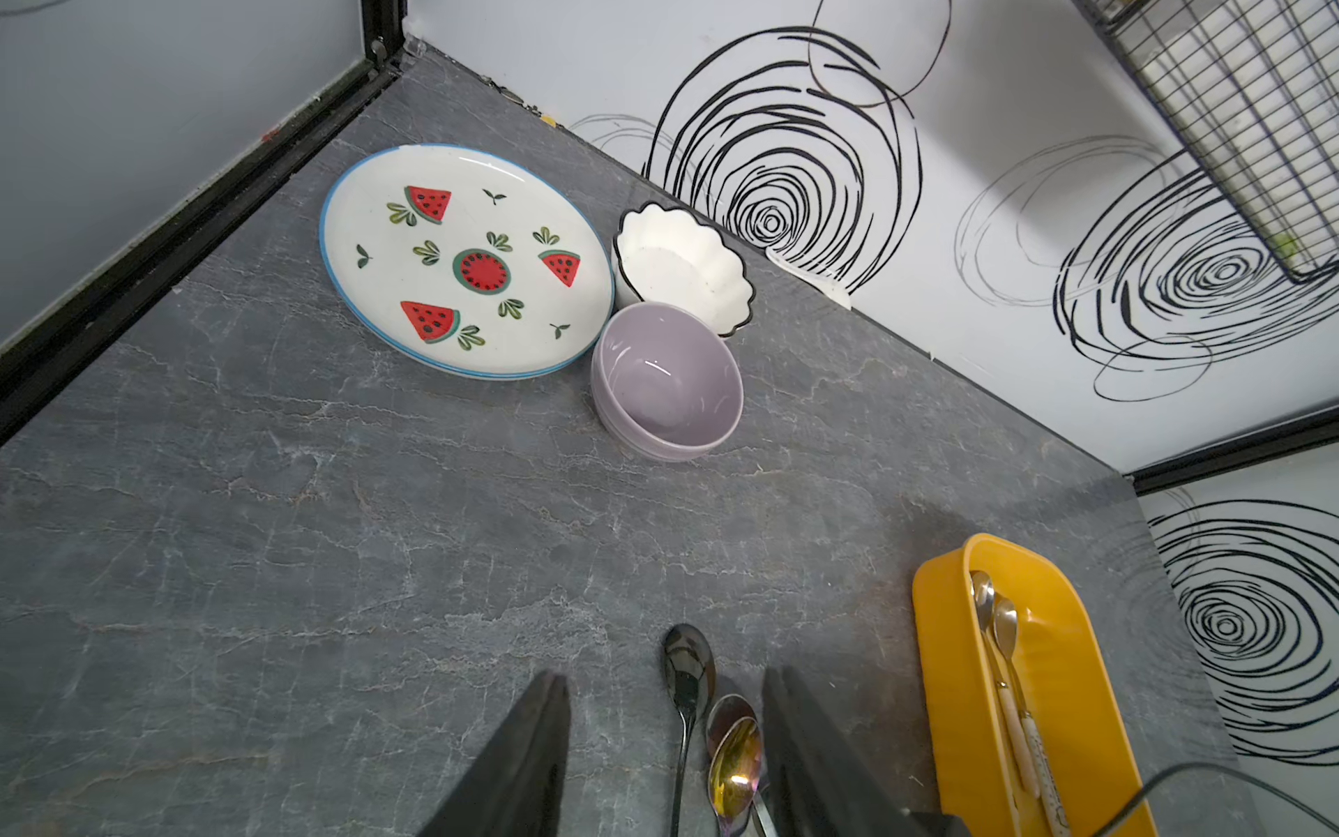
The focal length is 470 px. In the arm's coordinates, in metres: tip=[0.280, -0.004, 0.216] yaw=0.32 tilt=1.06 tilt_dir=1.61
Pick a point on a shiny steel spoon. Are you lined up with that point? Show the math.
Shiny steel spoon: at (736, 765)
Spot straight below the gripper: (498, 703)
Error right in the picture ~ 0.144 m
Error up in the picture ~ -0.032 m
Picture right, in the arm's axes = (cos(yaw), sin(yaw)) = (cos(0.32), sin(0.32)) = (0.949, 0.315)
Picture up, in the arm's axes = (-sin(yaw), cos(yaw)) = (-0.315, 0.949)
Move = error right * picture right + error up * picture up = 0.144 * (0.949, 0.315) + (-0.032) * (-0.315, 0.949) = (0.147, 0.015) m
New position = tip + move = (0.280, -0.004) + (0.147, 0.015) = (0.427, 0.011) m
Length of the move = sqrt(0.147**2 + 0.015**2) = 0.148 m
Lined up (within 0.02 m)? 0.148 >= 0.02, so no
